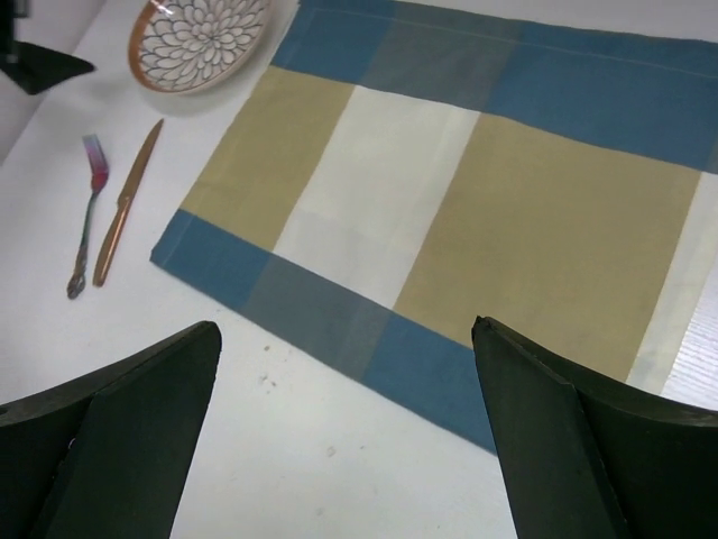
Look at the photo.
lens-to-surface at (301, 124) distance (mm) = 465
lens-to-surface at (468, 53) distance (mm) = 426
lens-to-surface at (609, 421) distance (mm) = 69
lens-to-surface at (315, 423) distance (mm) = 370
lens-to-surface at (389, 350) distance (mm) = 365
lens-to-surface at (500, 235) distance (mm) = 362
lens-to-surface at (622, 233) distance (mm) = 334
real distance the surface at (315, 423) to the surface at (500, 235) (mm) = 218
